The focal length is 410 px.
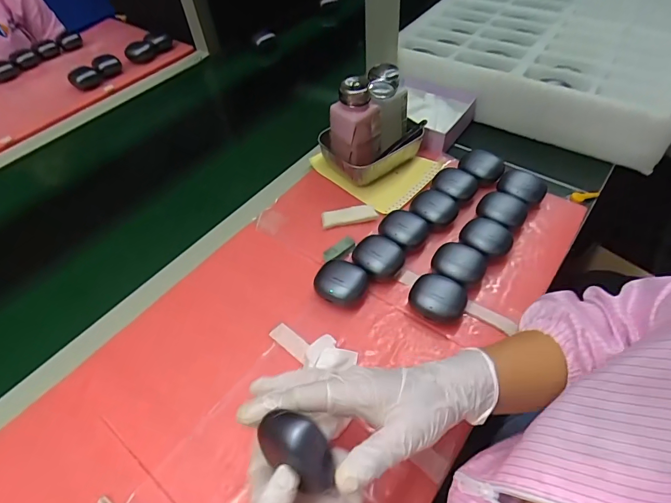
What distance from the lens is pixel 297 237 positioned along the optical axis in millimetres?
517

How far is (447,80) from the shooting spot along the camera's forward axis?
0.621m

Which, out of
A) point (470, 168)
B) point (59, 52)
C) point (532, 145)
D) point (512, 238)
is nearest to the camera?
point (512, 238)

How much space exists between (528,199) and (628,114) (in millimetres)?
197

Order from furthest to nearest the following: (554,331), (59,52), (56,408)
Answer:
1. (59,52)
2. (56,408)
3. (554,331)

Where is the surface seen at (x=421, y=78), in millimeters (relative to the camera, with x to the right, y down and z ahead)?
(132, -267, 628)

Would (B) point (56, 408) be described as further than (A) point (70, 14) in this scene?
No

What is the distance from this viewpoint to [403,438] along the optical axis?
254 millimetres

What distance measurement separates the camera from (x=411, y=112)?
64.3cm

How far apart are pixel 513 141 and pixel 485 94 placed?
82 mm

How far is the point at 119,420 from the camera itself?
0.384 metres

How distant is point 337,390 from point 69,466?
0.266 m

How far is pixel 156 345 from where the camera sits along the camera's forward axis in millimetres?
433

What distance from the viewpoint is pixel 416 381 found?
0.941 feet

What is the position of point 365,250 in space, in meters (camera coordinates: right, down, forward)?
(0.034, -0.001, 0.462)

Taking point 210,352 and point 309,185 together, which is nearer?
point 210,352

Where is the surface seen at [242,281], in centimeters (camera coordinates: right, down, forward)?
(-11.0, 3.6, 48.5)

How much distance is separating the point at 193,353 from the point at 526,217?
42.3 centimetres

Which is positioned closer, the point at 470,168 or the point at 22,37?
the point at 470,168

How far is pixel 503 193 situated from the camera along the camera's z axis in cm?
51.4

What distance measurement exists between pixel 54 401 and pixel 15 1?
1.099 metres

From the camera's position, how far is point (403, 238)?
47.8 cm

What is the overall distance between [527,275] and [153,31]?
1039 mm
